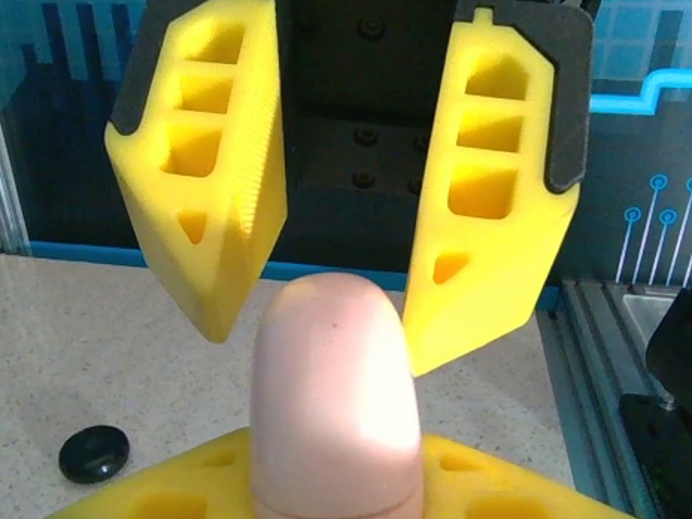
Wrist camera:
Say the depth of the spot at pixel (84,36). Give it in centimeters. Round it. approx. 66 centimeters
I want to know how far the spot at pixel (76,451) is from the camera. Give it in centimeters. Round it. approx. 41 centimeters
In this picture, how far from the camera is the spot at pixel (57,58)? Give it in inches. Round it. approx. 27 inches
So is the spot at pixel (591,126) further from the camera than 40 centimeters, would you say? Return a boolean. true
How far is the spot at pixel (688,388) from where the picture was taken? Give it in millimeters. approx. 346 millimeters
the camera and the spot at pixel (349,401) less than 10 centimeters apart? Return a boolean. true
